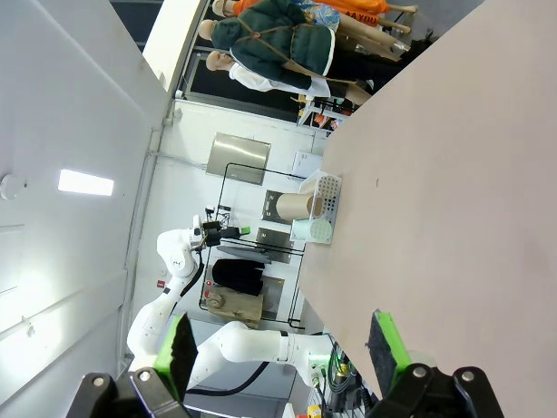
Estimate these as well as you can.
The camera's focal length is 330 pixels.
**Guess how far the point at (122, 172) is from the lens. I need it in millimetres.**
It's 3277 mm away.

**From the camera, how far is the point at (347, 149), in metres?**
0.913 m, roughly.

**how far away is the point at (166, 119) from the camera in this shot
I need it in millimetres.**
Roughly 4170 mm from the viewpoint.

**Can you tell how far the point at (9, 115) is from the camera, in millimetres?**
1356 mm, roughly.

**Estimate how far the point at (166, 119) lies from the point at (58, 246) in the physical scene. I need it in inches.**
It's about 96.7 in.

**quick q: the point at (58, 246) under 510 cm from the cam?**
Yep.

